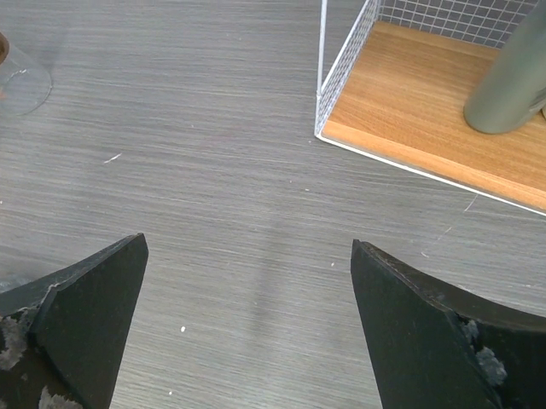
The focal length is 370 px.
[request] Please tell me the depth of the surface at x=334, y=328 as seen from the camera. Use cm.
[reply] 37.5
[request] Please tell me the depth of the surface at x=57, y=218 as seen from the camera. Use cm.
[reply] 45.0
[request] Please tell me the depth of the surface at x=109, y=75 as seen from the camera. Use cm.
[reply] 52.8
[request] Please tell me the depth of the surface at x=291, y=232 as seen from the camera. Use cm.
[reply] 41.6
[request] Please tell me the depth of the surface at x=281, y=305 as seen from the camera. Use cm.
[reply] 38.8
